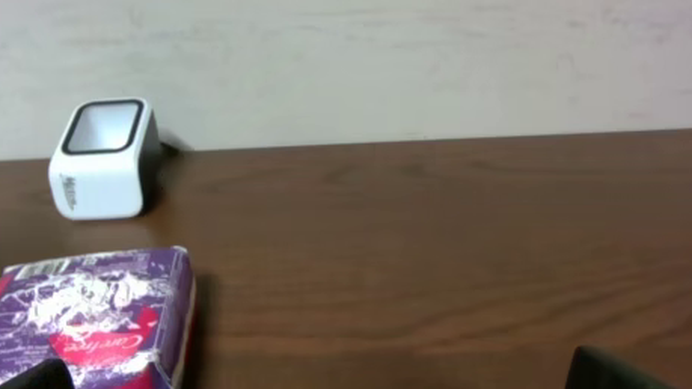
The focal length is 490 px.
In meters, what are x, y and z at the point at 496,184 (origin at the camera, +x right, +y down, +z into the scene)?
(0.156, -0.009, 0.522)

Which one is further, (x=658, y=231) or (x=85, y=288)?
(x=658, y=231)

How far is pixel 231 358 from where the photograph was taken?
31.2cm

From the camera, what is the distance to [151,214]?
47.8cm

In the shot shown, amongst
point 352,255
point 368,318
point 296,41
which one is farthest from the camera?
point 296,41

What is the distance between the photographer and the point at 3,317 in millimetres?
262

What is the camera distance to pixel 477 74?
599 millimetres

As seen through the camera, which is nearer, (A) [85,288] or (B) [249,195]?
(A) [85,288]

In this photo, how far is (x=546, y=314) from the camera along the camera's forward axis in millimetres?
350

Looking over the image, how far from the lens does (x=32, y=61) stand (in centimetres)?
55.4

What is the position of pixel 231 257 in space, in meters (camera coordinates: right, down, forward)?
(-0.099, 0.054, 0.413)

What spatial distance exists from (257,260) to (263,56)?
270 mm

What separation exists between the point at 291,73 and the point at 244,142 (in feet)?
0.349

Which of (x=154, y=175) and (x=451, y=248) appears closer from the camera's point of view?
(x=451, y=248)

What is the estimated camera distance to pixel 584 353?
0.092 metres

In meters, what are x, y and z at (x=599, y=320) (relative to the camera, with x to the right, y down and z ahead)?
(0.174, 0.087, 0.344)

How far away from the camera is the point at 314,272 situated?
0.392 meters

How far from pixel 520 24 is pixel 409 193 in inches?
9.54

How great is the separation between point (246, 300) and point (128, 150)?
0.671 ft

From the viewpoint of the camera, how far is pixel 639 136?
2.061 ft

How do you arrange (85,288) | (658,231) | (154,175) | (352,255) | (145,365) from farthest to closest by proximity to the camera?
(154,175) → (658,231) → (352,255) → (85,288) → (145,365)

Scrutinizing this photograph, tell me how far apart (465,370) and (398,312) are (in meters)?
0.064

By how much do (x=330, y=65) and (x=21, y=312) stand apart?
42.0 cm
